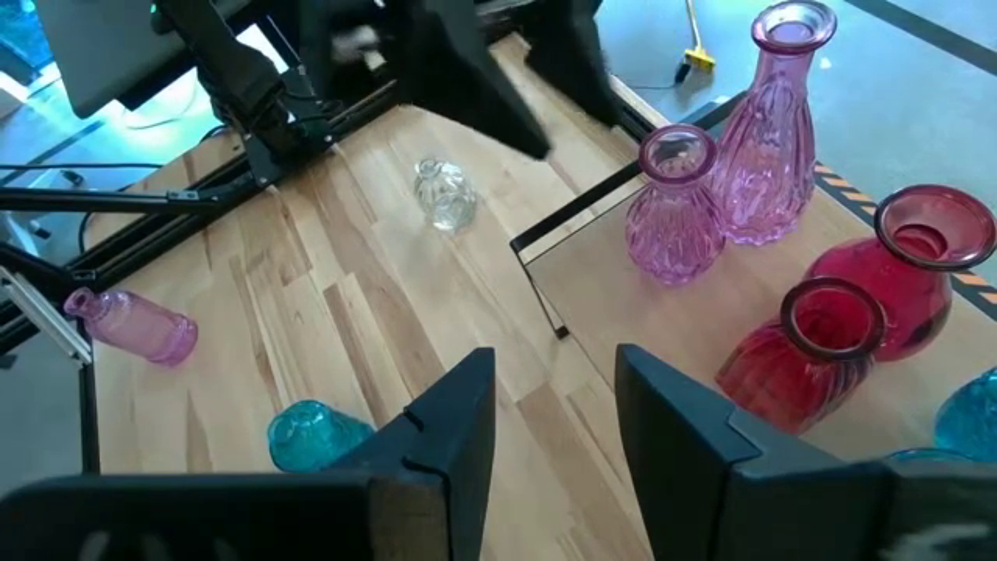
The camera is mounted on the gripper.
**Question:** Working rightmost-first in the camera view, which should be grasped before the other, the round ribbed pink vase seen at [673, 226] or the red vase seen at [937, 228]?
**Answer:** the red vase

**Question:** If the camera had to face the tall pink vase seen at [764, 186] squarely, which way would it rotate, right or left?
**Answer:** right

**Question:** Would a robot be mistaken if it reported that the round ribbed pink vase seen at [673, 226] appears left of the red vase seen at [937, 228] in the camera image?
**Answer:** no

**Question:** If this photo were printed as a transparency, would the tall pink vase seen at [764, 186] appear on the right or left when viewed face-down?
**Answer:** left

